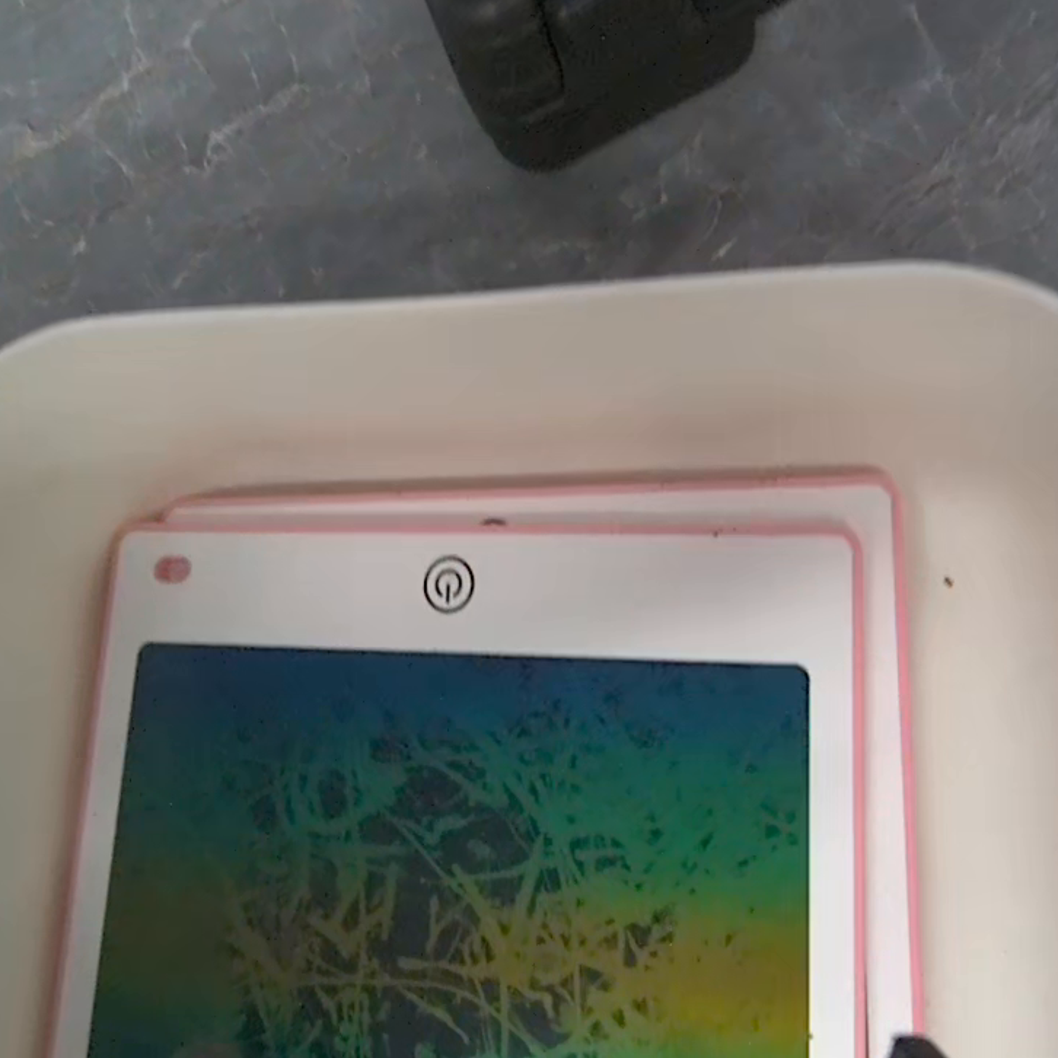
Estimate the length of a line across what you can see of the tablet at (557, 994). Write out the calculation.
True span ≈ 19.1 cm
Edges: (58, 992), (858, 996)
Span in the image = √((858 − 58)² + (996 − 992)²) = 800 px
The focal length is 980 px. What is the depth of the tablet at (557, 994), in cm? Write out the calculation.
Depth = focal length × true span / span in the image = 980 × 19.1 / 800 = 23.4 cm
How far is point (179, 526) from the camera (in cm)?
26.1
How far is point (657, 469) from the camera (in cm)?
23.4
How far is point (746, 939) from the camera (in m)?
0.21
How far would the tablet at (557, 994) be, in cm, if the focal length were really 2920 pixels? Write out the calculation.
Depth = focal length × true span / span in the image = 2920 × 19.1 / 800 = 69.7 cm
